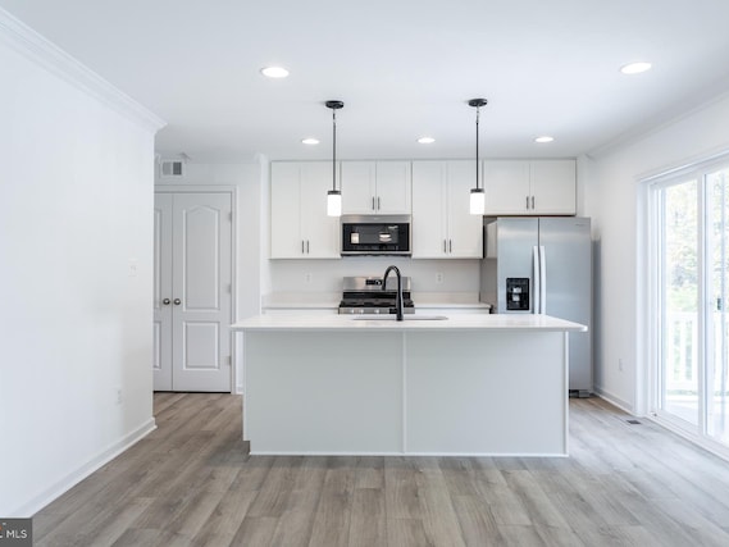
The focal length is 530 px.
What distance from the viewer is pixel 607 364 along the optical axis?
16.3 feet

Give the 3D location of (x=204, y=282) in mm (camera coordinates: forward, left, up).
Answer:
(5250, 1583, -88)

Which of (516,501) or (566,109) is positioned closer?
(516,501)

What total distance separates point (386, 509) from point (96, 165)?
2.61 m

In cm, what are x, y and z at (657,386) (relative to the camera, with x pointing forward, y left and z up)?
(432, -234, -90)

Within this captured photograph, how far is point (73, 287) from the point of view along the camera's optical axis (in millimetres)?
2988

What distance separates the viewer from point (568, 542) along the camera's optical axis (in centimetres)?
234

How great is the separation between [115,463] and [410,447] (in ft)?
6.08

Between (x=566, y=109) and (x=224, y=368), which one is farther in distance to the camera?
(x=224, y=368)

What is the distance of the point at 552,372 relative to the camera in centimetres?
343

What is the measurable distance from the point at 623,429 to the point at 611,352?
1.02 m

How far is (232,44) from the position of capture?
267 centimetres

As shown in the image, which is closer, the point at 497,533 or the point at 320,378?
the point at 497,533

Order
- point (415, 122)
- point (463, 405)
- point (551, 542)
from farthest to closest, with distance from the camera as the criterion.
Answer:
point (415, 122)
point (463, 405)
point (551, 542)

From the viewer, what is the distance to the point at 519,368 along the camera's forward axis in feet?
11.3

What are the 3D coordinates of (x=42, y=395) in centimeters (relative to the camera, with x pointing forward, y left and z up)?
(269, 164, -62)

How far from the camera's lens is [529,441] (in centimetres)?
344

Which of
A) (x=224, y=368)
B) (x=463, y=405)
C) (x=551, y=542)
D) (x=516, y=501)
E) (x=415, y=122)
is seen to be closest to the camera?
(x=551, y=542)

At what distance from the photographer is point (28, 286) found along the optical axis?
259 centimetres

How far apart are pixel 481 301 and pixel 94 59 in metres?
4.15

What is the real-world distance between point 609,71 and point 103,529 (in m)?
3.53

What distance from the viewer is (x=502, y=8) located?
2.34 meters

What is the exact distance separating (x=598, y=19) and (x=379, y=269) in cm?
366
